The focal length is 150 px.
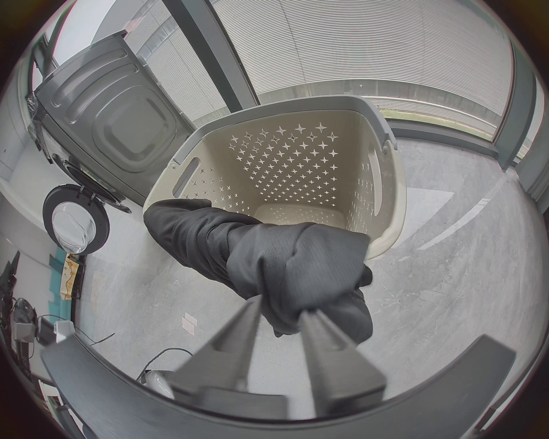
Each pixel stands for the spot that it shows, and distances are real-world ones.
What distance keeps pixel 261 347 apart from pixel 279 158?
52.5 centimetres

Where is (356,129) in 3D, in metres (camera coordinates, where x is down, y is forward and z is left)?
(-0.144, 0.196, -0.130)

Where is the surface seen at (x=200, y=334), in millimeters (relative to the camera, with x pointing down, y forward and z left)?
(419, 417, 273)

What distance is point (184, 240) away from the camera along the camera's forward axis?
0.177 meters

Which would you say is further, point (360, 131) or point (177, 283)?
point (177, 283)

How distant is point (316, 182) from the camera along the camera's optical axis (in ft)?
1.225

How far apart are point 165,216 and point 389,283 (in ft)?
1.707

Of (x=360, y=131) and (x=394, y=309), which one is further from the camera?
(x=394, y=309)

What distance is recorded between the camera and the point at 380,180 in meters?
0.145

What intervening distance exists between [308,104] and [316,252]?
246 millimetres

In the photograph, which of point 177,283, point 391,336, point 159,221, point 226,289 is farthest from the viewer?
point 177,283

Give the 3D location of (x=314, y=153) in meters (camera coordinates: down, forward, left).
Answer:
(-0.139, 0.295, -0.083)

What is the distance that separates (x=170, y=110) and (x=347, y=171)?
0.643m

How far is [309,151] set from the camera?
295 mm

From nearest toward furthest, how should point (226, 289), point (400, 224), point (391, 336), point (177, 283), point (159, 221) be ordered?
point (400, 224) < point (159, 221) < point (391, 336) < point (226, 289) < point (177, 283)

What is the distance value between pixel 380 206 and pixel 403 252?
1.168ft

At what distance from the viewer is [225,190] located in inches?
16.33

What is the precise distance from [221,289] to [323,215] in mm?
426

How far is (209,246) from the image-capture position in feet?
0.507

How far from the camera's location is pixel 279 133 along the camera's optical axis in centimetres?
27.8

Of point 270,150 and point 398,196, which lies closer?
point 398,196

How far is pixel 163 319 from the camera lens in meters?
0.488

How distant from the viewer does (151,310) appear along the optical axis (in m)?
0.529
